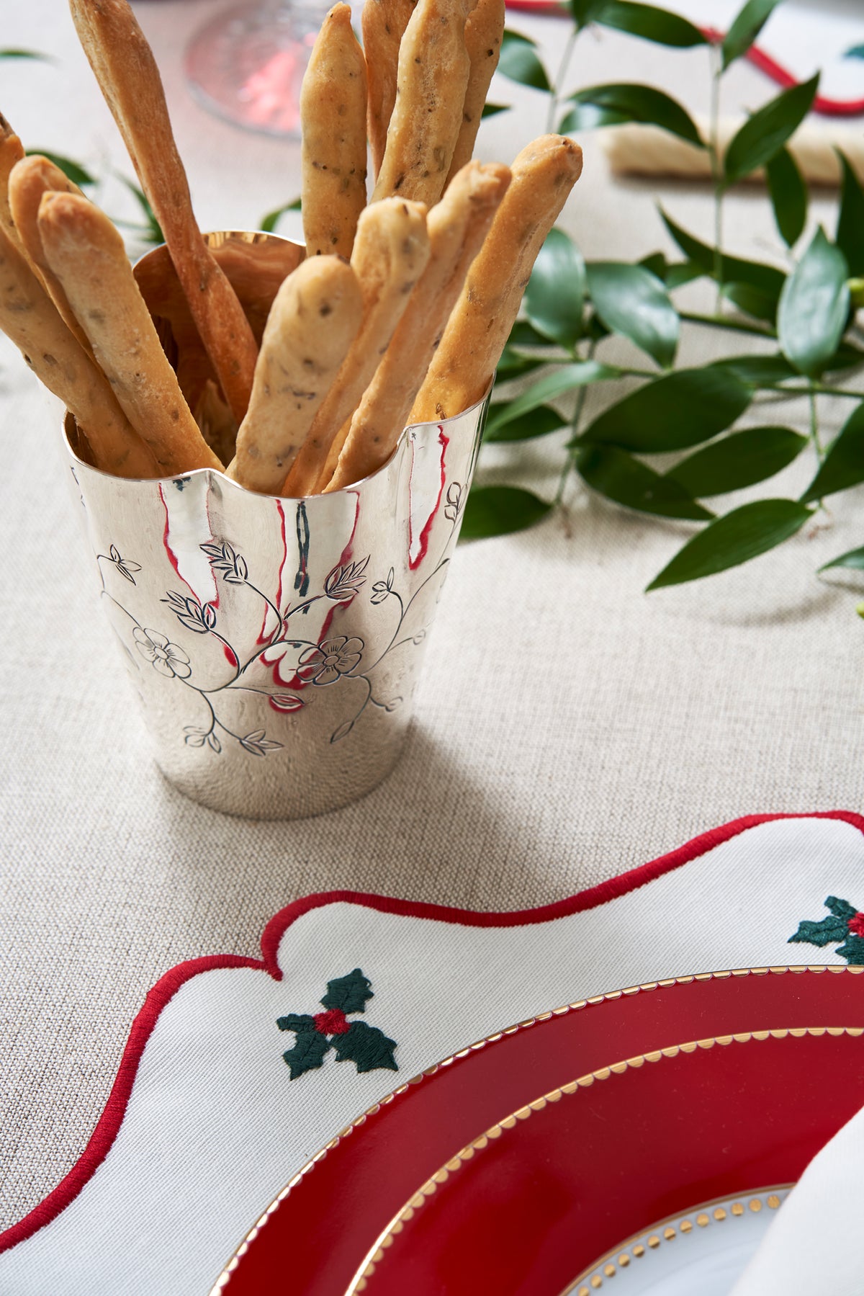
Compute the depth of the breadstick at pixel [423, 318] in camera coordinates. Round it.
Estimated at 0.32 meters.

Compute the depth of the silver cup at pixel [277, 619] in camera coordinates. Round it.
Estimated at 0.36 meters.

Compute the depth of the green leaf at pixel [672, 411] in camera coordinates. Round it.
Estimated at 0.50 meters.

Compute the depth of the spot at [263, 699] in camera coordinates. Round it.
Estimated at 0.39 meters.

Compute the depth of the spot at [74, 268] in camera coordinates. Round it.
Estimated at 0.31 meters.

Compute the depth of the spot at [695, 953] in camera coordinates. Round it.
Estimated at 0.39 meters.

